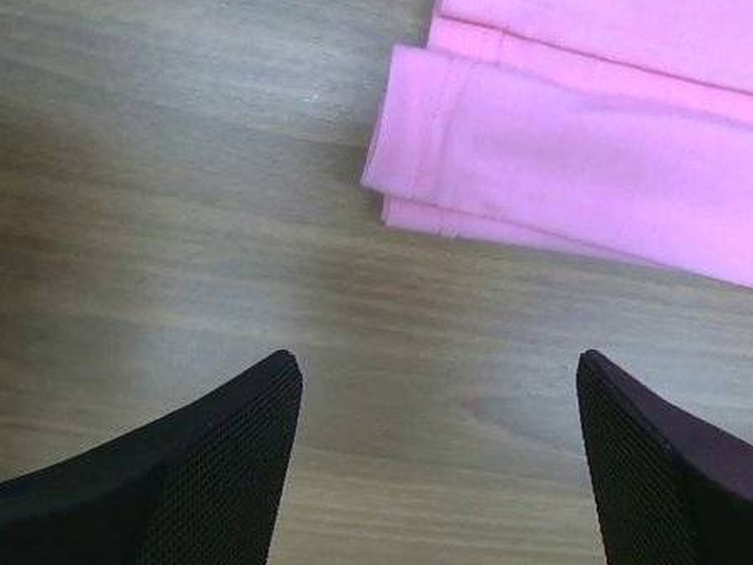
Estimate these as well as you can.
**Question:** How far to go forward till I'm level with the pink cloth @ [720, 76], in cm?
**Answer:** 10.8 centimeters in the pointing direction.

**Question:** lateral offset of the pink cloth from the gripper fingers, in cm?
**Answer:** It comes to 9.2 centimeters right.

